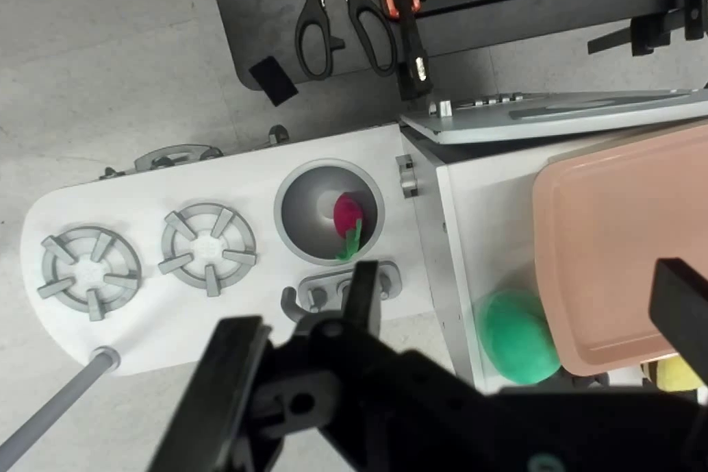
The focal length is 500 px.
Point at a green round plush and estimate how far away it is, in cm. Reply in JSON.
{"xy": [512, 323], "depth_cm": 34.9}
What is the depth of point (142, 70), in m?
1.102
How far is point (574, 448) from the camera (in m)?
0.077
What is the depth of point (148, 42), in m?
1.088
